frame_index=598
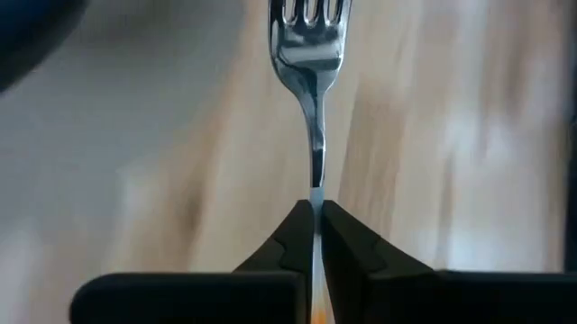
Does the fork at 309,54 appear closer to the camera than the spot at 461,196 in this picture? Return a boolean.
True

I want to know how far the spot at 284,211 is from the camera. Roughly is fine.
0.20 metres

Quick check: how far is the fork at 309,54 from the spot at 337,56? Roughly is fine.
0.01 metres

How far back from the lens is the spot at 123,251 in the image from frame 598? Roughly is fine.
0.17 metres

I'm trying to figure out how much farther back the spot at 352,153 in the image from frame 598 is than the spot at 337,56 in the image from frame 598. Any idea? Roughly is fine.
0.13 metres

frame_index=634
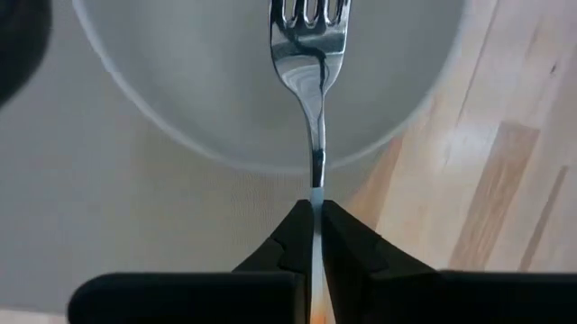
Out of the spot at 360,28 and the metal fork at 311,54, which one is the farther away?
The spot at 360,28

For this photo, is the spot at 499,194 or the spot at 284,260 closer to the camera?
The spot at 284,260

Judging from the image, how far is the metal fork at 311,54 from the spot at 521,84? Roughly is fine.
0.23 metres

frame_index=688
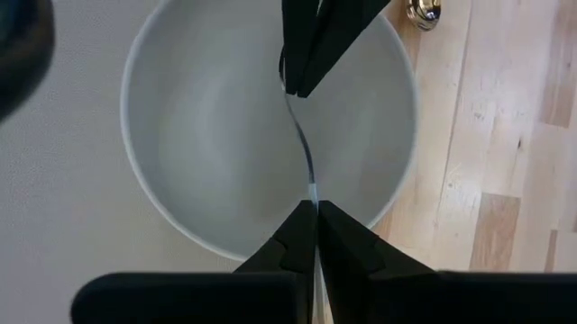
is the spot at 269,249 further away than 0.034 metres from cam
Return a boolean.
True

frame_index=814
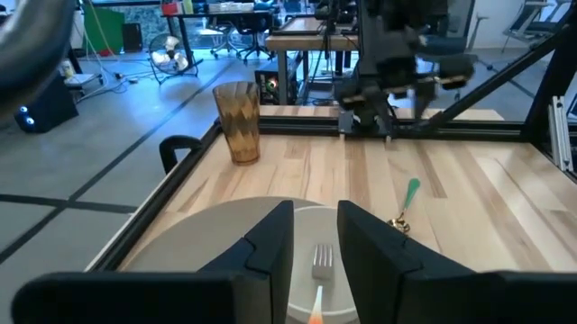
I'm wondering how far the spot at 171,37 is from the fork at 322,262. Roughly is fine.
4.12 metres

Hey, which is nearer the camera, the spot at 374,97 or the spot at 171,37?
The spot at 374,97

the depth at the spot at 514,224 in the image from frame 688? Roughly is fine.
0.28 metres

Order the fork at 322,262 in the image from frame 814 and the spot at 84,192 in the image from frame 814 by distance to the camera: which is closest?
The fork at 322,262 in the image from frame 814

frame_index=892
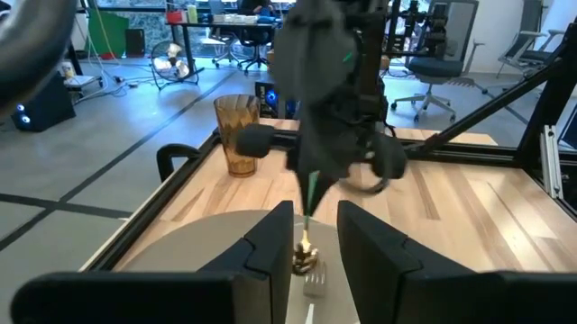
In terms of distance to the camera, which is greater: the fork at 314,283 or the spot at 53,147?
The spot at 53,147

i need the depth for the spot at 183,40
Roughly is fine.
4.05 metres

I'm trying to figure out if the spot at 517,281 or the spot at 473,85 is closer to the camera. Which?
The spot at 517,281

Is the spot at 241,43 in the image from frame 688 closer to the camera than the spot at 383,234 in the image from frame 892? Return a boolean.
False

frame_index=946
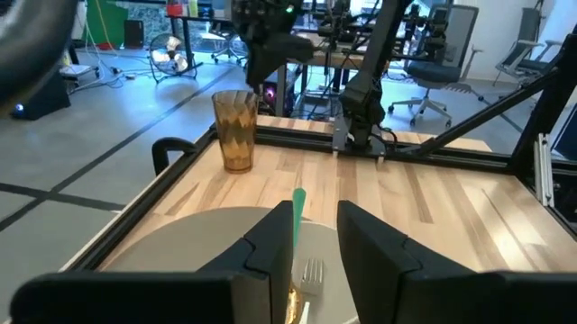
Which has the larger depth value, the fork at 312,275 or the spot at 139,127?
The spot at 139,127

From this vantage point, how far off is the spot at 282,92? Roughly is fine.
1.96 metres

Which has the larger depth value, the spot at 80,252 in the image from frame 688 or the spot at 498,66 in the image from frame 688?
The spot at 498,66 in the image from frame 688

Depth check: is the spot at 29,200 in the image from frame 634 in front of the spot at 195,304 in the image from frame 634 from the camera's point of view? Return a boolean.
False

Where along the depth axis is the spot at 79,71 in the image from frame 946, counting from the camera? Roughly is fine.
3.42 metres

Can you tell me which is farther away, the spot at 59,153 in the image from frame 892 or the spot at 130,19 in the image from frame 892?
The spot at 130,19 in the image from frame 892

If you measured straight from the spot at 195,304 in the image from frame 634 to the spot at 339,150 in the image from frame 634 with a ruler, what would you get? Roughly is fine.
0.18 metres

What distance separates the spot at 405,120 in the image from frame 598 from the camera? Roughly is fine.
0.24 metres

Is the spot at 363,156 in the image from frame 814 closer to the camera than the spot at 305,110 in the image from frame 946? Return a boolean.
True

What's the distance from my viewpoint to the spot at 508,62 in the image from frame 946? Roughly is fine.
3.39 metres

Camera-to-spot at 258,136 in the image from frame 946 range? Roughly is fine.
0.75 metres

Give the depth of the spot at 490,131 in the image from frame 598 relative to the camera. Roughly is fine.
0.27 metres

